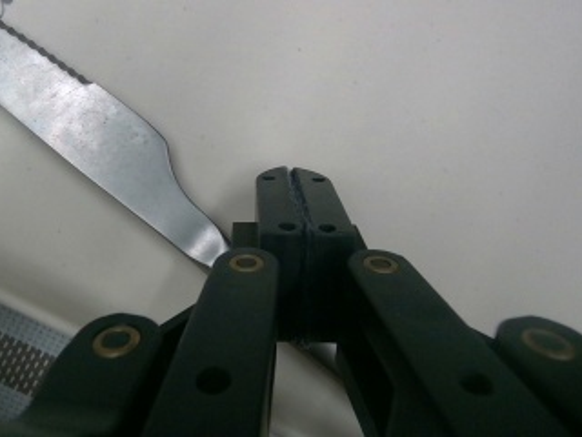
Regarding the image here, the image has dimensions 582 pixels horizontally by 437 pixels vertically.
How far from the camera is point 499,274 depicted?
122mm

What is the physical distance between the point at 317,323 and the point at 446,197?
0.062 meters

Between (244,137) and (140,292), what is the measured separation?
0.050 meters

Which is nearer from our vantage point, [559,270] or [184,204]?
[184,204]

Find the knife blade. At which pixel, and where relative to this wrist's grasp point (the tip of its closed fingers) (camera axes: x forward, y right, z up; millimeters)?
[73, 117], offset (-8, -54, 22)

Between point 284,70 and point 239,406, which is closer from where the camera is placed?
point 239,406

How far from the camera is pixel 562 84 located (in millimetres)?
132

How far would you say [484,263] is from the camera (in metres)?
0.121

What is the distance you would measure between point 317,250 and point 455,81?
80 millimetres

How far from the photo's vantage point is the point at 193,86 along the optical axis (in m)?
0.107

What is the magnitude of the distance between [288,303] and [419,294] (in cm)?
2.6

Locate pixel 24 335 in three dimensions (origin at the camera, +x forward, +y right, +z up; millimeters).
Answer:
(93, -66, -29)

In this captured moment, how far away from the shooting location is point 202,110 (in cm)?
10.7

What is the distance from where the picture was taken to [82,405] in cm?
4.5

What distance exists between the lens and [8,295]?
0.091 m

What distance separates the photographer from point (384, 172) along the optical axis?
0.117 m

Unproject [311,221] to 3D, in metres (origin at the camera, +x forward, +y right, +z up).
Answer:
(0.083, 0.004, -0.001)

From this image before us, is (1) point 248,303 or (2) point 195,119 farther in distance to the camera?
(2) point 195,119
